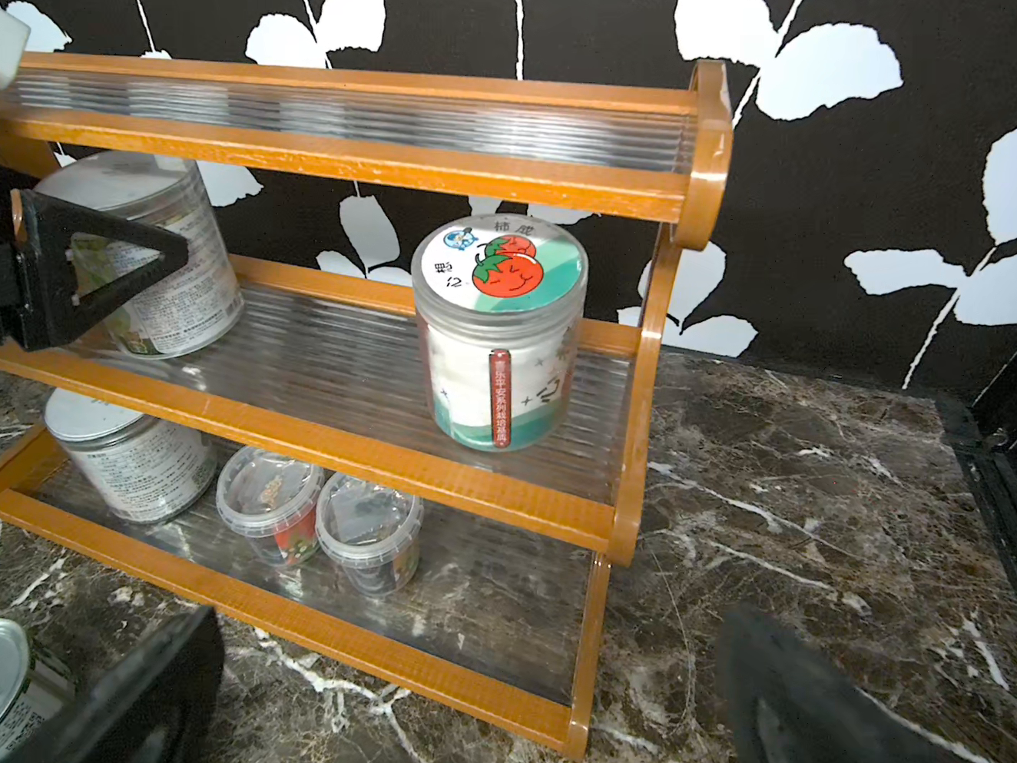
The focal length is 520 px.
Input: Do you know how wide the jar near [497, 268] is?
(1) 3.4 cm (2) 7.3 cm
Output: 2
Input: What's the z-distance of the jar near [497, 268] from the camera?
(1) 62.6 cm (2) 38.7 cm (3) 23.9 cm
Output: 3
